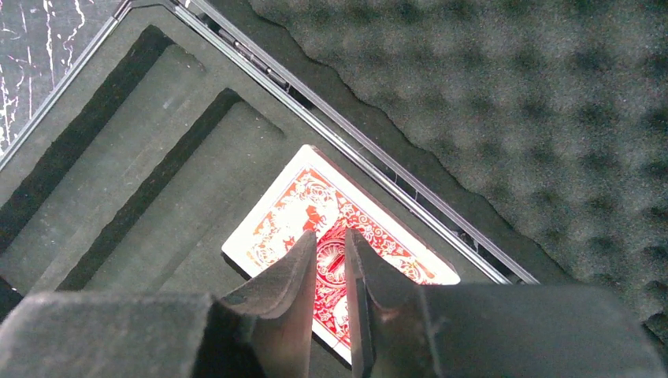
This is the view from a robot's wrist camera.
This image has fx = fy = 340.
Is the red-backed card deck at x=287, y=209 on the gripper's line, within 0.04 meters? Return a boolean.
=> true
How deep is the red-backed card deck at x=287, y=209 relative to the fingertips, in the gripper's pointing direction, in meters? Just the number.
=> 0.012
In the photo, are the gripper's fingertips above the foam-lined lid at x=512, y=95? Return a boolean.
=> false
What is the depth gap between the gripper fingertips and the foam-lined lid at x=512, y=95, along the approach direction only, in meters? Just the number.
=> 0.034
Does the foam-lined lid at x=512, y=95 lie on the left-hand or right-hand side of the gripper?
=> right
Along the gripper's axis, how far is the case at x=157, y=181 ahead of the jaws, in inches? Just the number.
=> 1.6
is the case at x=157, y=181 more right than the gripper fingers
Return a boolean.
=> false
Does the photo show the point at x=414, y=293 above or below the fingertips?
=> below
